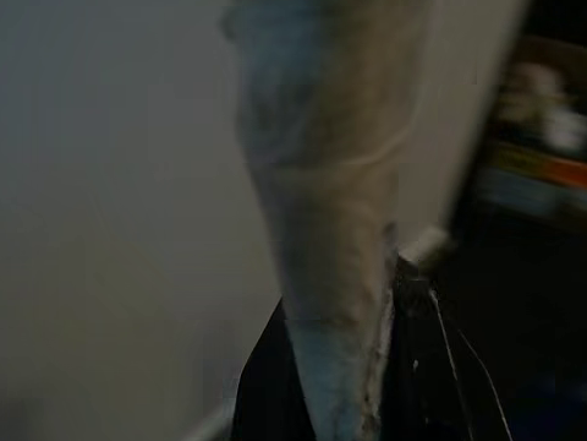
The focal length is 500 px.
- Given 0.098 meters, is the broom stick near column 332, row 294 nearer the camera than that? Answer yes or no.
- yes
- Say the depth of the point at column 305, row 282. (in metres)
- approximately 0.061 meters
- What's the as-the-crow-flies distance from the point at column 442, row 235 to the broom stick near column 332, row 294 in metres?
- approximately 0.853 meters
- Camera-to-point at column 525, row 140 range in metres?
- approximately 0.927 meters
